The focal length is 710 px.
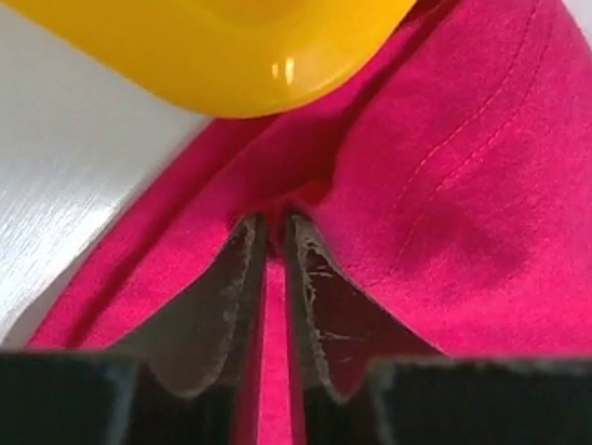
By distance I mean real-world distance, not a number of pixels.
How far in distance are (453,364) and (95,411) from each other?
0.017 m

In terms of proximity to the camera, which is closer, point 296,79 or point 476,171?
point 296,79

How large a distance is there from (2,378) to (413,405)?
0.063ft

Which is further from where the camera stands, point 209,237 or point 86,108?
point 209,237

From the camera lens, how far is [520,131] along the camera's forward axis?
159 mm

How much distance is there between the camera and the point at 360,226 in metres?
0.166

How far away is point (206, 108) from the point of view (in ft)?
0.252

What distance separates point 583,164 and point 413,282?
51mm

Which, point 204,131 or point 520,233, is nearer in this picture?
point 204,131

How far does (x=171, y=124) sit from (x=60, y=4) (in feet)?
0.246

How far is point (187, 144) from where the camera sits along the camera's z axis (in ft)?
0.477

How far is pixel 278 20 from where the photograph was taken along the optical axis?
7.6 centimetres

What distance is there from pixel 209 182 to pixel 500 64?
0.222 feet

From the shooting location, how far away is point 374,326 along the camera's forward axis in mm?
90

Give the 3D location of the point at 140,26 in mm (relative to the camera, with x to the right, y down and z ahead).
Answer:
(-16, -20, 70)

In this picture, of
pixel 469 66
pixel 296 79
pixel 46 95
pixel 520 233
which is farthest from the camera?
pixel 520 233

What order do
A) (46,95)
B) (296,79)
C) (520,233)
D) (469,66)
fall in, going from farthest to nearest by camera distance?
(520,233)
(469,66)
(46,95)
(296,79)

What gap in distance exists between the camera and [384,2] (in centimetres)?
7.9

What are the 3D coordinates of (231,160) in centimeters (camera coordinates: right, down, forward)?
(-1.4, -1.4, 15.1)

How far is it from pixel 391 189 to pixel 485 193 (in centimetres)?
2.3

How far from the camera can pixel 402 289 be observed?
0.584 feet

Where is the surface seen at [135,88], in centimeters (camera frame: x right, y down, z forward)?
(-3.2, -2.7, 13.4)

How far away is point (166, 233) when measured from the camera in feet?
0.506
